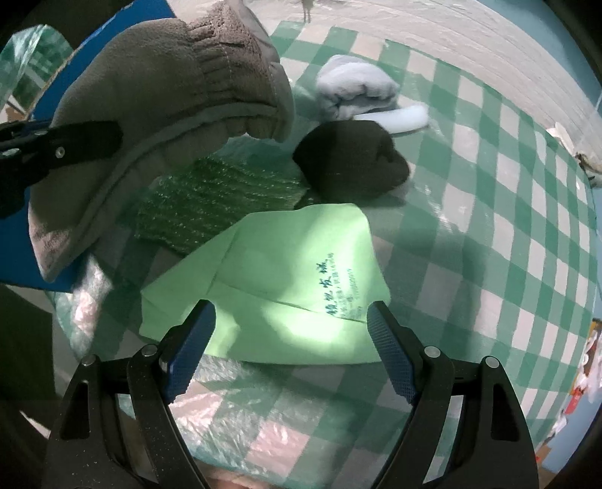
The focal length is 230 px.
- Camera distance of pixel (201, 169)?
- Looking through the camera, pixel (201, 169) is about 14.7 centimeters away.
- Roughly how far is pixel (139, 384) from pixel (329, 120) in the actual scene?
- The 3D distance between pixel (139, 384) and pixel (329, 120) comes to 18.4 centimeters.
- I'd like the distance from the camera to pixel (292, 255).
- Looking through the camera, pixel (292, 255) is about 13.4 centimeters away.
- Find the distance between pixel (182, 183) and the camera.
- Pixel (182, 183) lies at roughly 14.5 centimeters from the camera.
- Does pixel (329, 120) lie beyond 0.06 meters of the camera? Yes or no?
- Yes
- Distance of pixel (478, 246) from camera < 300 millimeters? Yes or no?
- Yes
